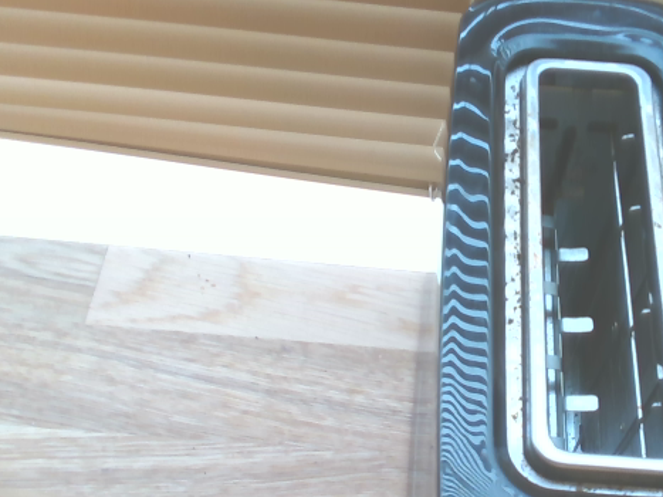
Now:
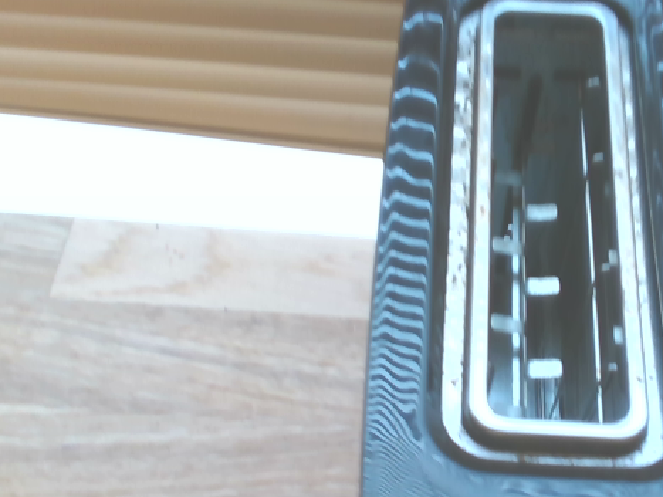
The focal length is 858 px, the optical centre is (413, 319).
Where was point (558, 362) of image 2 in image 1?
[594, 397]
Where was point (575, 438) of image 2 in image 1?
[630, 470]
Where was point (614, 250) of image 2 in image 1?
[654, 294]
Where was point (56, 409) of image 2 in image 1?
[94, 433]
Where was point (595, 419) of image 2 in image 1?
[638, 452]
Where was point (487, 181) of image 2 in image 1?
[538, 228]
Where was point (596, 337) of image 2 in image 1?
[636, 375]
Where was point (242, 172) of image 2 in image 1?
[269, 205]
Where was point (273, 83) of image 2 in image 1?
[301, 120]
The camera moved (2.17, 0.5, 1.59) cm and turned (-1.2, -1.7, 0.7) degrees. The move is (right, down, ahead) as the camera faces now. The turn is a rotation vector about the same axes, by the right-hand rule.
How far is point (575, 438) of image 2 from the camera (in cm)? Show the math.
Same point in image 1: (630, 470)
Lens distortion: small
Without the rotation = (630, 470) rotated by (1.2, 1.7, -0.7) degrees = (658, 450)
Disparity in x = 658 - 575 = 83 px
Pixels from centre = 658 - 413 = 245 px
Depth = (focal length * move right - pixels from centre * move ahead) / disparity = (858 * 2.17 - 245 * 1.59) / 83 = (1861.86 - 389.55) / 83 = 1472.31 / 83 = 17.7 cm
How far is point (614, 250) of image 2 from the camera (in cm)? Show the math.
Same point in image 1: (654, 294)
Lens distortion: small
Without the rotation = (654, 294) rotated by (1.2, 1.7, -0.7) degrees = (681, 273)
Disparity in x = 681 - 614 = 67 px
Pixels from centre = 681 - 413 = 268 px
Depth = (focal length * move right - pixels from centre * move ahead) / disparity = (858 * 2.17 - 268 * 1.59) / 67 = (1861.86 - 426.12) / 67 = 1435.74 / 67 = 21.4 cm
